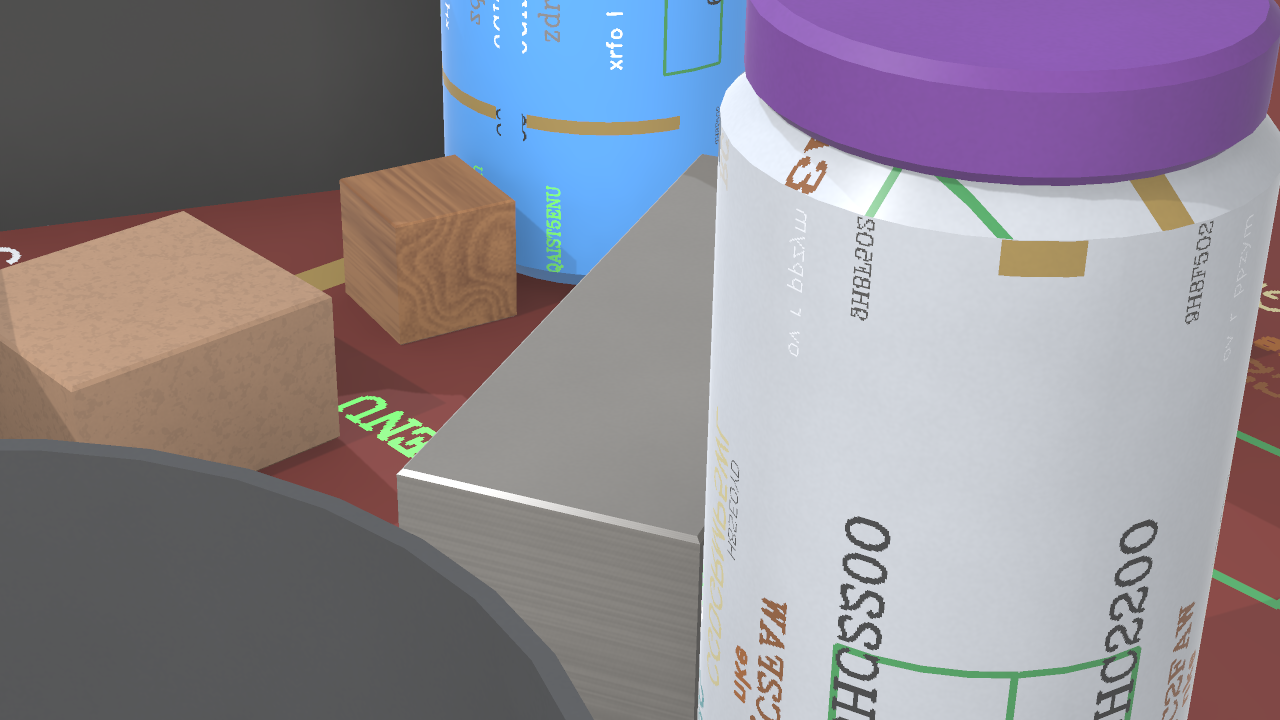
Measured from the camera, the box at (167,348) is 439mm away.
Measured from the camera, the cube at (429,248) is 510mm away.
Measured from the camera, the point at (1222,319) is 281mm away.
